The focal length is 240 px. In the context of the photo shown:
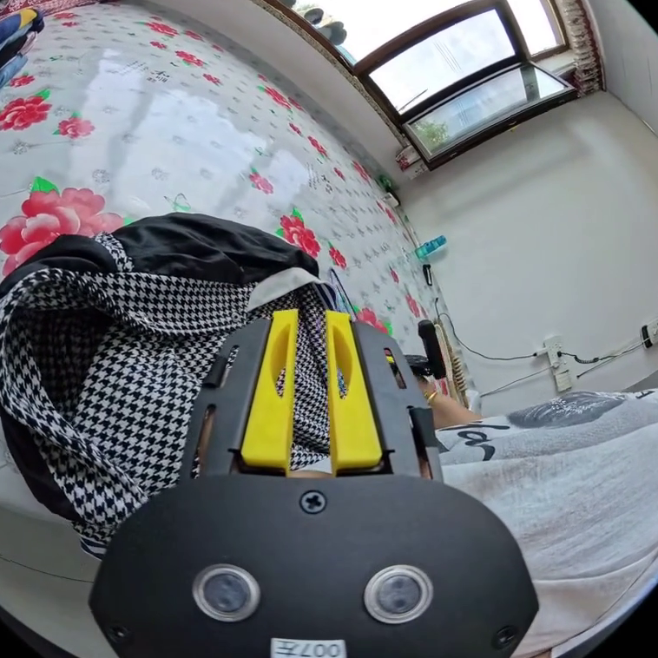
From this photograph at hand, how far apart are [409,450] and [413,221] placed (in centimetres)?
227.0

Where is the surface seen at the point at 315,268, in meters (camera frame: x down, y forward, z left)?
(-0.127, 0.504, 0.028)

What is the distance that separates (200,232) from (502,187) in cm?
210.7

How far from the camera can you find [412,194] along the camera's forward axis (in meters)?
1.97

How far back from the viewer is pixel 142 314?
22.3cm

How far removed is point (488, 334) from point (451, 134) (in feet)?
5.46

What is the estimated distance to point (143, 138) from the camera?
0.31 m

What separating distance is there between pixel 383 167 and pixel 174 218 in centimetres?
211.5

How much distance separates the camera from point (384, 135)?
1.55 meters

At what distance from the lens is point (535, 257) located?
1301 millimetres

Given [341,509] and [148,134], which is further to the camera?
[148,134]

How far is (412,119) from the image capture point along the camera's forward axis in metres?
1.53

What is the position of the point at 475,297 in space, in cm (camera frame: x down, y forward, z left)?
(-22.1, 162.2, -108.8)

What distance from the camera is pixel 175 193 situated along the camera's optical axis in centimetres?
34.8

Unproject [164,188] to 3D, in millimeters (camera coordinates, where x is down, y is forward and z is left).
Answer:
(-246, 329, 293)

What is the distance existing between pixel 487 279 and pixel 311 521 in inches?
76.82

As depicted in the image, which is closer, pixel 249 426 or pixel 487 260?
pixel 249 426

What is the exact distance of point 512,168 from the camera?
4.343 ft

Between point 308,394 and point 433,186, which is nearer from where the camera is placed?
point 308,394

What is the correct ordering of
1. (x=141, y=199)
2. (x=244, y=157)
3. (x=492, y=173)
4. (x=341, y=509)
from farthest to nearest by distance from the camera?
1. (x=492, y=173)
2. (x=244, y=157)
3. (x=141, y=199)
4. (x=341, y=509)

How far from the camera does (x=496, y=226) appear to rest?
1.48 m

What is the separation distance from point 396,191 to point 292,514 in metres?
2.49

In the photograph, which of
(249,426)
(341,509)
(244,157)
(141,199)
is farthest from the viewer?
(244,157)
